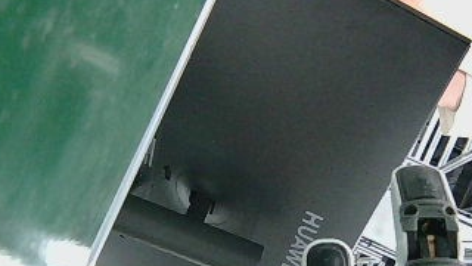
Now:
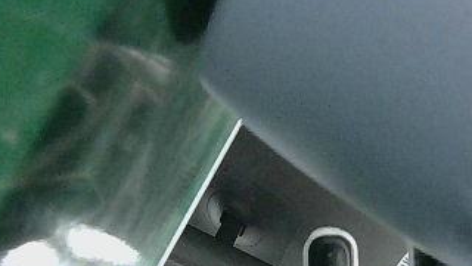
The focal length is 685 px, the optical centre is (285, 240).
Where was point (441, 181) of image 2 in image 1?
moved
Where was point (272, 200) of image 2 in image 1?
[239, 175]
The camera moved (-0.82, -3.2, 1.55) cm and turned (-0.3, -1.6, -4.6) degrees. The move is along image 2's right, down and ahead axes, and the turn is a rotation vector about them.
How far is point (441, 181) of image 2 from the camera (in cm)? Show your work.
Same point in image 1: it moved, so can't triangulate
Estimated depth ≈ 10.6 cm
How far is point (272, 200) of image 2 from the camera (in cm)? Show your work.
Same point in image 1: (239, 175)
Lens distortion: small
Corrected for the turn = (239, 175) rotated by (0.3, 1.6, 4.6) degrees = (264, 169)
Disparity in y = 169 - 200 = -31 px
Pixels from centre = 169 - 240 = -71 px
Depth = (focal length · move down - pixels from centre · move ahead) / disparity = (685 · (-3.2) - (-71) · 1.55) / (-31) = (-2192 - (-110.05)) / (-31) = -2081.95 / (-31) = 67.2 cm
